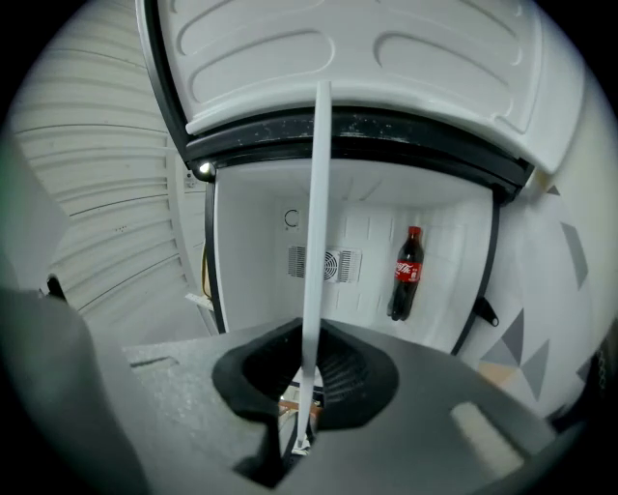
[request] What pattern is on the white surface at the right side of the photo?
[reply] Geometric shapes, mostly grey triangles
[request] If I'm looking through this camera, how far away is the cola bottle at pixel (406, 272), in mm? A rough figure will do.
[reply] About 303 millimetres.
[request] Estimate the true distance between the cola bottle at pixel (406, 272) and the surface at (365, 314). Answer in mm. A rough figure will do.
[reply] About 179 millimetres.
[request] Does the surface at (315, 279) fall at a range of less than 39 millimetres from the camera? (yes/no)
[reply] No.
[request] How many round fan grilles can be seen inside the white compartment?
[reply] There is one round fan grille.
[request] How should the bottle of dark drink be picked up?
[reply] Grip it gently around the middle and avoid shaking it, since the drink may be fizzy.
